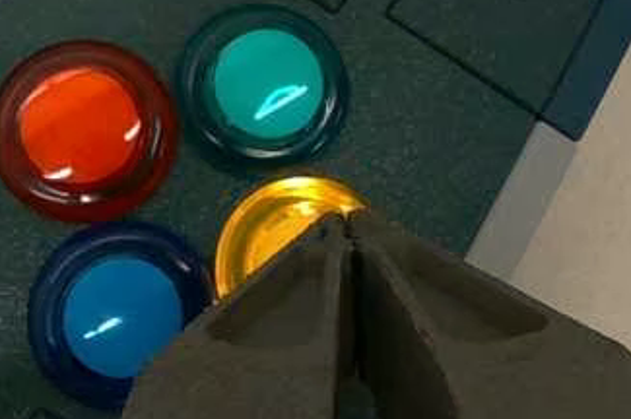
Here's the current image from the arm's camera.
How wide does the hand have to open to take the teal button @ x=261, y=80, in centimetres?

3.1 centimetres

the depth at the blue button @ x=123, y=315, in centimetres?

14.2 centimetres

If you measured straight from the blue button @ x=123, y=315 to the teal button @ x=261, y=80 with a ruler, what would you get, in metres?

0.047 metres

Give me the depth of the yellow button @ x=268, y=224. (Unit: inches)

6.0 inches

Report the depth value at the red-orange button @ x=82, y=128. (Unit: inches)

5.6 inches

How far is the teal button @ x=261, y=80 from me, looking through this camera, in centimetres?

15.0 centimetres

